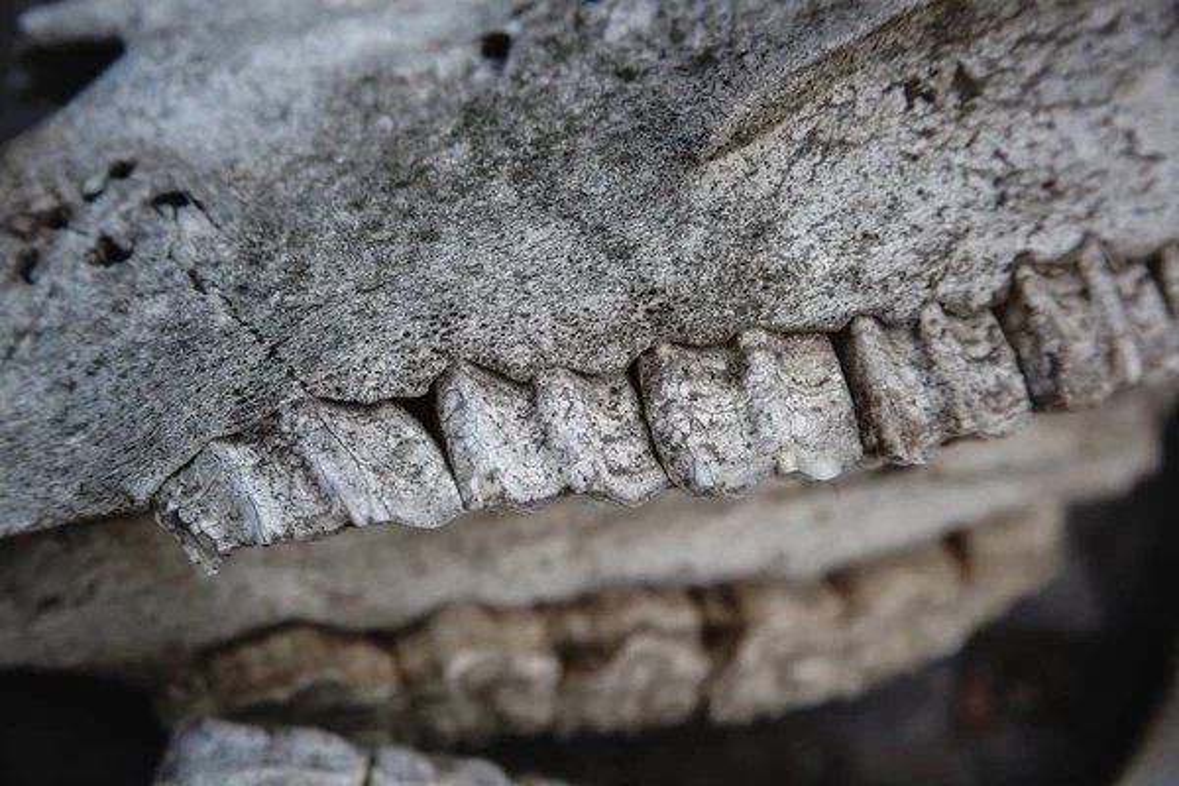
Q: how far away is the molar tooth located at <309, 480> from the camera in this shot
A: 5.9 in
